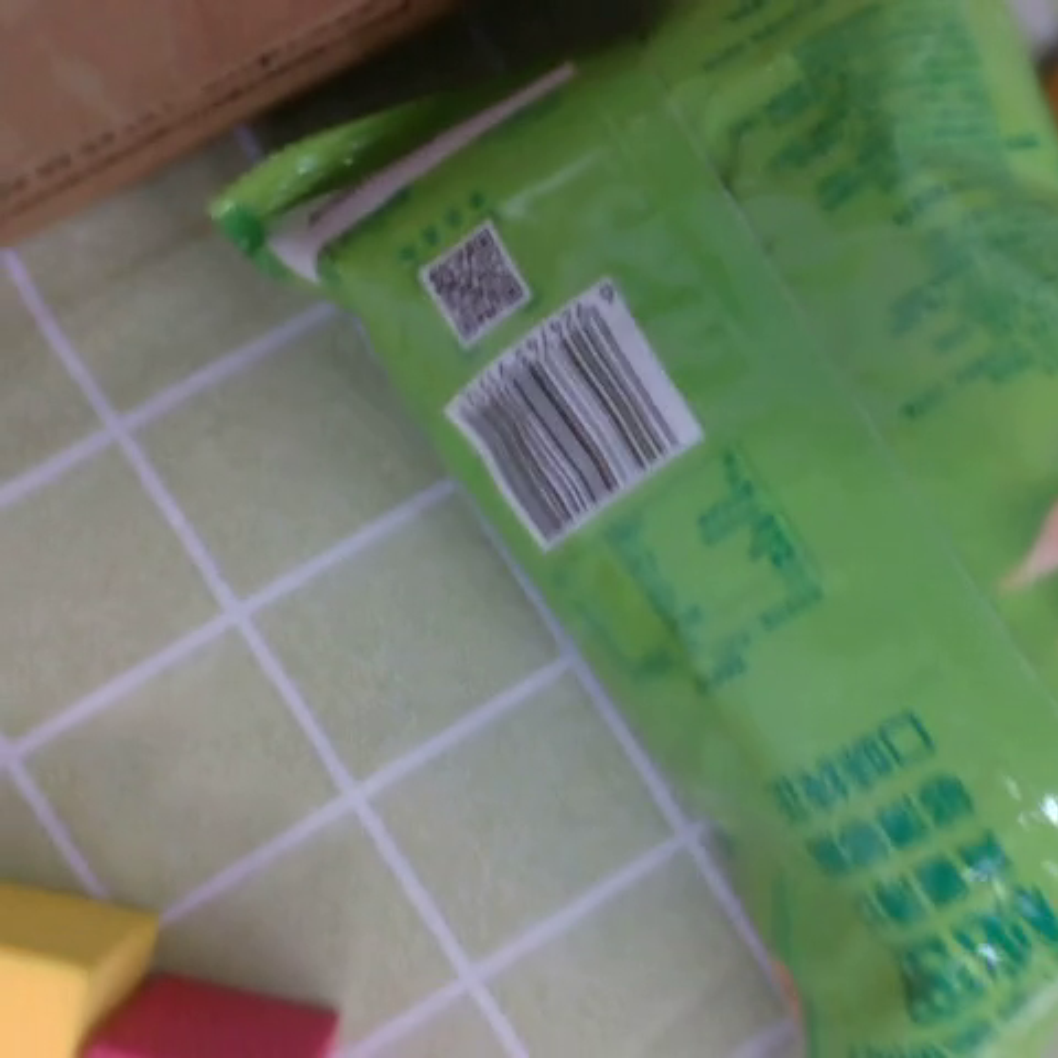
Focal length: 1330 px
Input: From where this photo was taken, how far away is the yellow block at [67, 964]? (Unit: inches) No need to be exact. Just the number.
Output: 8
